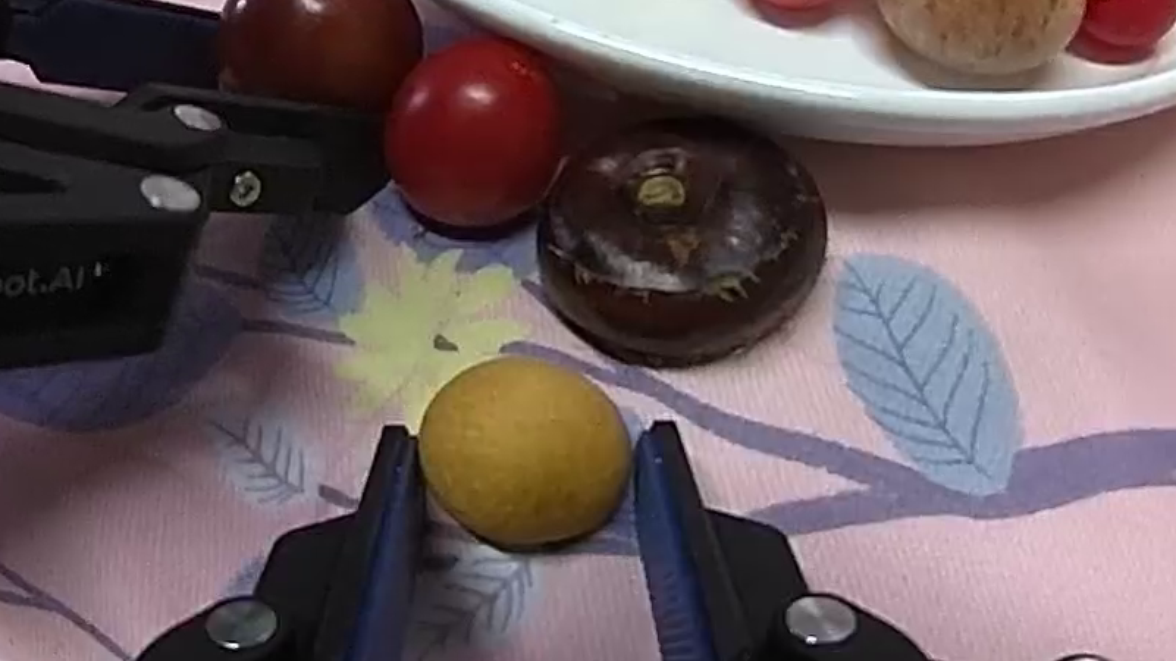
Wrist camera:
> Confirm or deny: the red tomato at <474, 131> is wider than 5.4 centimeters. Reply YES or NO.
NO
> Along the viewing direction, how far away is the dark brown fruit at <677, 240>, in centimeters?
around 12.8 centimeters
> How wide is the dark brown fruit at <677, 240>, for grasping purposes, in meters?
around 0.043 meters
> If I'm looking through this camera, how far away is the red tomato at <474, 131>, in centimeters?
around 13.9 centimeters
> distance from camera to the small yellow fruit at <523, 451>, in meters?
around 0.112 meters
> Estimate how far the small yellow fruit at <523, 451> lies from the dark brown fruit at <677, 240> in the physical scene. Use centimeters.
around 3.8 centimeters
